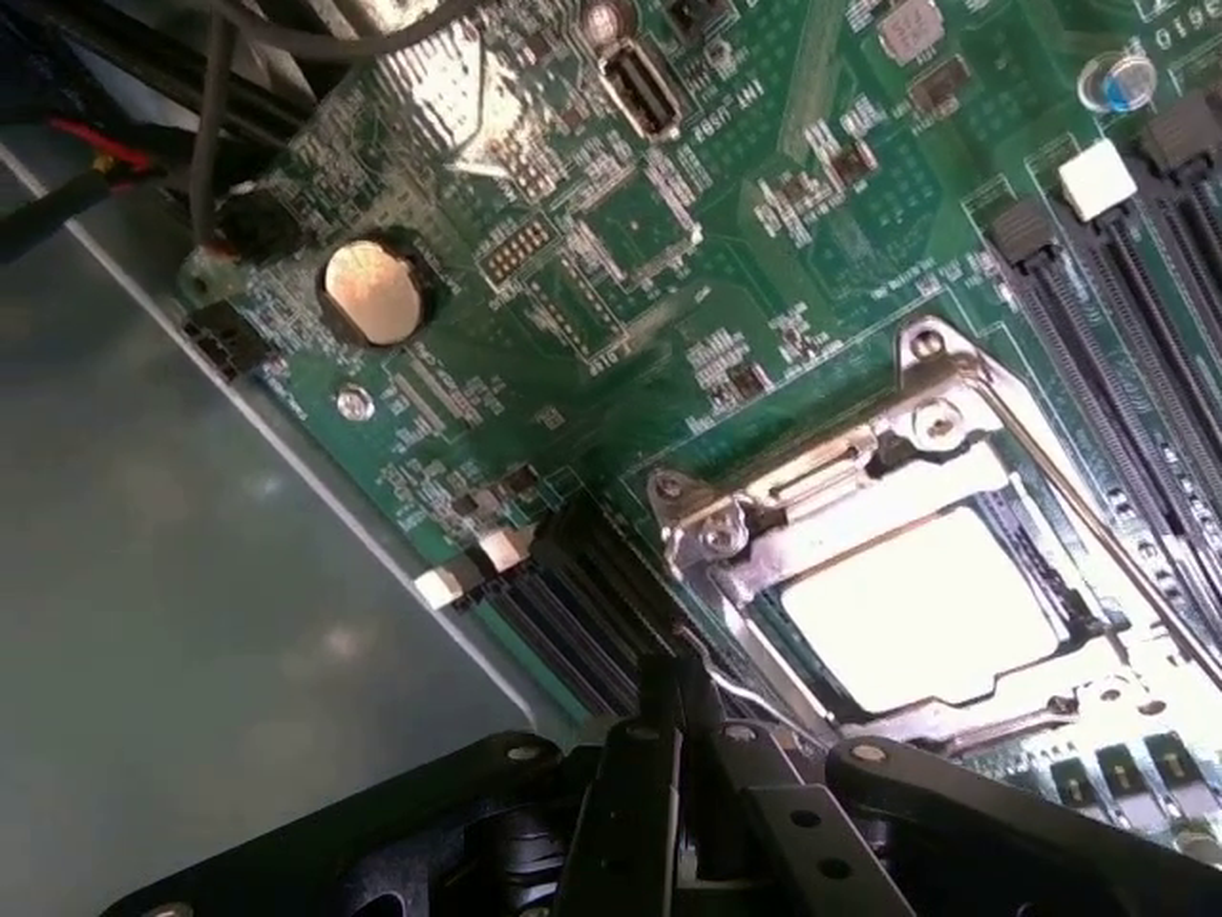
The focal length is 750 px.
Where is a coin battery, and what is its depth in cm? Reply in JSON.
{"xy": [375, 287], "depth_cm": 14.2}
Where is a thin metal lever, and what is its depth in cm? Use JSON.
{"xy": [1077, 503], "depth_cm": 13.4}
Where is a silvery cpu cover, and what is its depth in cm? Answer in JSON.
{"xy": [820, 480], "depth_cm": 13.9}
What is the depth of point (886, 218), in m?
0.12
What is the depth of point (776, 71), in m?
0.12
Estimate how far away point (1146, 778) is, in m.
0.16
